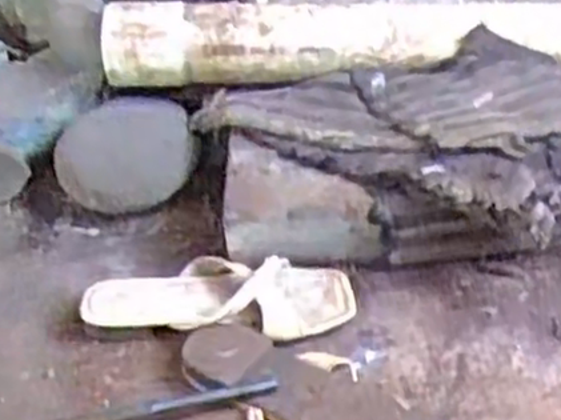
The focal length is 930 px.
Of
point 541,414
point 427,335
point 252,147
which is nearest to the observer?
point 541,414

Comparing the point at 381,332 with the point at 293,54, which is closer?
the point at 381,332

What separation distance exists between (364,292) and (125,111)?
1.270 ft

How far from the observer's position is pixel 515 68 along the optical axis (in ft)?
3.282

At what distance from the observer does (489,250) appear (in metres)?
0.877

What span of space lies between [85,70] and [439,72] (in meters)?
0.412

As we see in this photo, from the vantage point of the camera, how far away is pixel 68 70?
110.7cm

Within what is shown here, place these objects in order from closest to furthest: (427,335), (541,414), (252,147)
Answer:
1. (541,414)
2. (427,335)
3. (252,147)

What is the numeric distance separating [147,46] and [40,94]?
0.460 ft

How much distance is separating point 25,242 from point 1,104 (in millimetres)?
170

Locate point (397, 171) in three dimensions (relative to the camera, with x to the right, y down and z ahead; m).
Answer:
(0.111, -0.037, 0.881)

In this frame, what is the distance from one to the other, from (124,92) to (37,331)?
33.8 centimetres

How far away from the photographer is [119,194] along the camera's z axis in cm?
101.5

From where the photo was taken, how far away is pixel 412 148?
0.903 m

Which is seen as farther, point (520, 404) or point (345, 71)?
point (345, 71)

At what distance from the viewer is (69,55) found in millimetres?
1107

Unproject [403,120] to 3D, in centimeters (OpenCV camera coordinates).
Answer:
(12.5, -9.1, 94.6)

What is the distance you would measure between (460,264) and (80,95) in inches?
19.47

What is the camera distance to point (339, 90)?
3.283 ft

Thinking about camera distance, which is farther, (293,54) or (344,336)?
(293,54)

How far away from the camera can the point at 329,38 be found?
3.373 ft

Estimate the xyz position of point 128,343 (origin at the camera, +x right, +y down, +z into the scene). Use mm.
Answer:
(-136, 119, 844)

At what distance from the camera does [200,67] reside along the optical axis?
1064 millimetres
